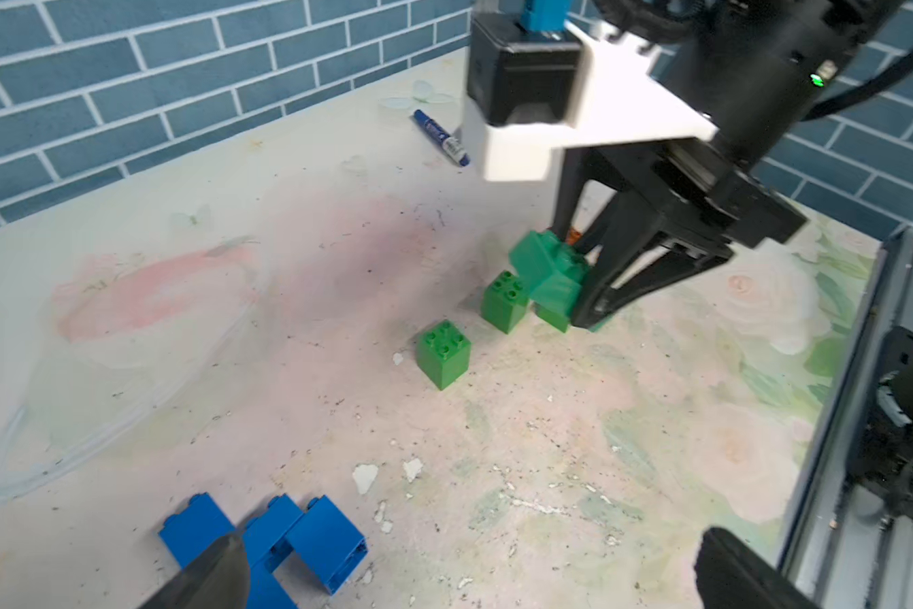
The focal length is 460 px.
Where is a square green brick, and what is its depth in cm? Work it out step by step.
Location: (552, 269)
Endpoints: (517, 244), (577, 295)
Size in the image = sqrt((577 - 517)^2 + (295 - 244)^2) = 79 px
Real size ≈ 4.1 cm
Distance = focal length * real size / size in the image = 460 * 4.1 / 79 = 23.9 cm
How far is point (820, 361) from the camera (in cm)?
44.9
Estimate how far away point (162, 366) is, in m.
0.38
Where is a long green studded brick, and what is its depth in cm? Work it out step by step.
Location: (443, 345)
Endpoints: (425, 333), (462, 374)
Size in the image = sqrt((462 - 425)^2 + (374 - 333)^2) = 55 px
Real size ≈ 4.6 cm
Distance = focal length * real size / size in the image = 460 * 4.6 / 55 = 38.5 cm
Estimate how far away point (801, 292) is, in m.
0.51
